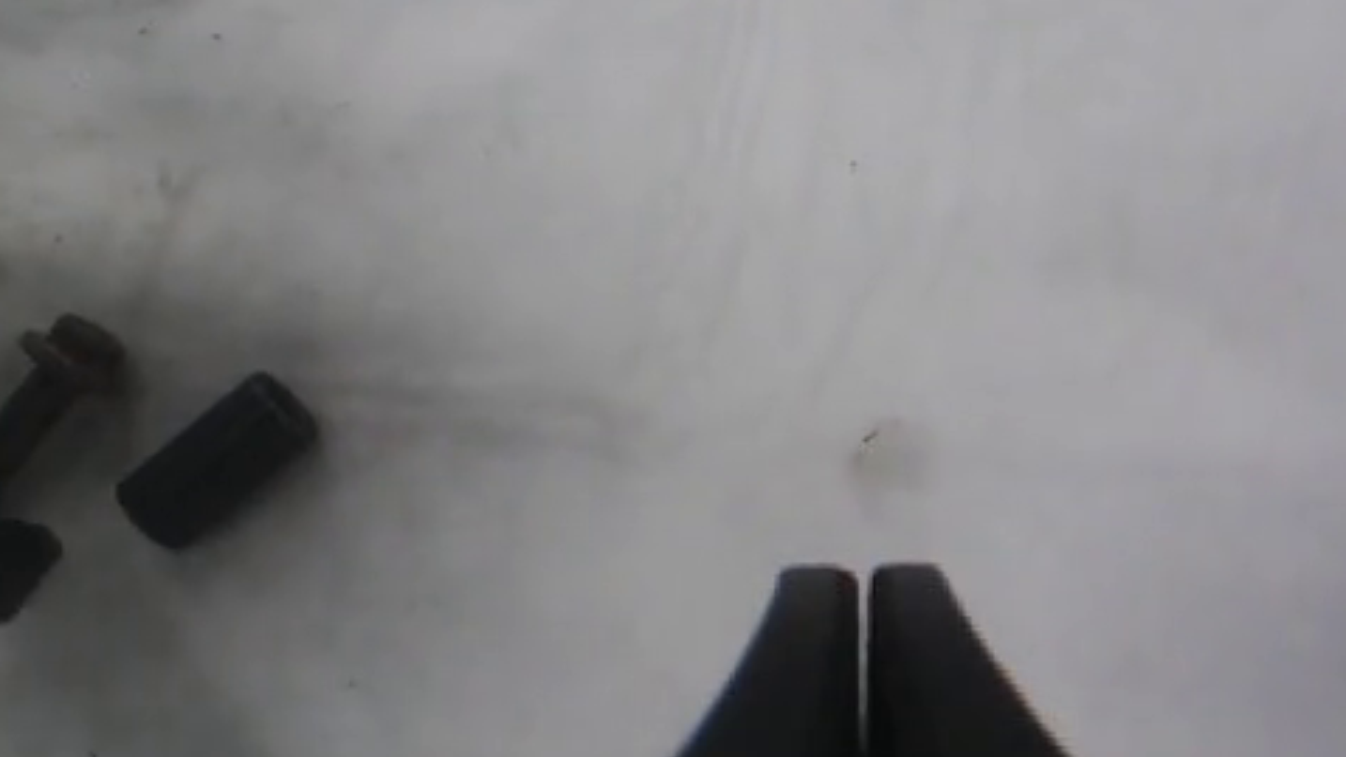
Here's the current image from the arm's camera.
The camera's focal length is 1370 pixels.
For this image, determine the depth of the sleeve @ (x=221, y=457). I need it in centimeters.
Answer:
27.0 centimeters.
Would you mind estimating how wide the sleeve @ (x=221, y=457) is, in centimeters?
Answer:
roughly 1.9 centimeters
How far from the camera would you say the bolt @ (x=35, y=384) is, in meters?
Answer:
The camera is 0.282 meters from the bolt @ (x=35, y=384).
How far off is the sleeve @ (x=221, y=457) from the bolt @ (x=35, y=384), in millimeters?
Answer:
My estimate is 47 millimeters.
